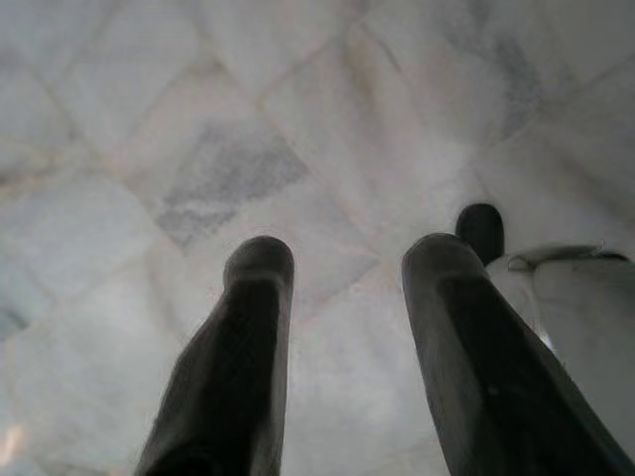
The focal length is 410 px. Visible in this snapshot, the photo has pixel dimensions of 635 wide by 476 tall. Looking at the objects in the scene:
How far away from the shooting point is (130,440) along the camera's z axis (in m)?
0.687

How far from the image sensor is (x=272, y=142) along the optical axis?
618 millimetres

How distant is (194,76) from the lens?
62.4 centimetres

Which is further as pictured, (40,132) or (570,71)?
(40,132)

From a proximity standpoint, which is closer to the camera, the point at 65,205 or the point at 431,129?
the point at 431,129

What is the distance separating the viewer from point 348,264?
61.8cm

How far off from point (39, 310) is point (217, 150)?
41.2cm

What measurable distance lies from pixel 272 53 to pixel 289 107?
0.277ft

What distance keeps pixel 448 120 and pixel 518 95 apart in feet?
0.329

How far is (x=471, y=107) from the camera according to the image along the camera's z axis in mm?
582

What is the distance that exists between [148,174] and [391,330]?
1.473ft

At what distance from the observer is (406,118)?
0.592 meters

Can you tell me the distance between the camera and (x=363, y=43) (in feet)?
1.950

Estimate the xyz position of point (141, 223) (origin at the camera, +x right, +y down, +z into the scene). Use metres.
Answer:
(-0.287, -0.020, 0.655)

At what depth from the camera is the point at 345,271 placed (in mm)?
620

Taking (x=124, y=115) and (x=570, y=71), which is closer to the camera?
(x=570, y=71)

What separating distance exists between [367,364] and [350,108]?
38.5 centimetres

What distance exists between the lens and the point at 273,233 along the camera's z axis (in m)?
0.628

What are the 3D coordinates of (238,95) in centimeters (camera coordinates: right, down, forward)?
(-12.4, -21.2, 61.9)

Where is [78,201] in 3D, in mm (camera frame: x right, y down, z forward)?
(-393, -55, 665)

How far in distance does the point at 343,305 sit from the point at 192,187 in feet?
0.972
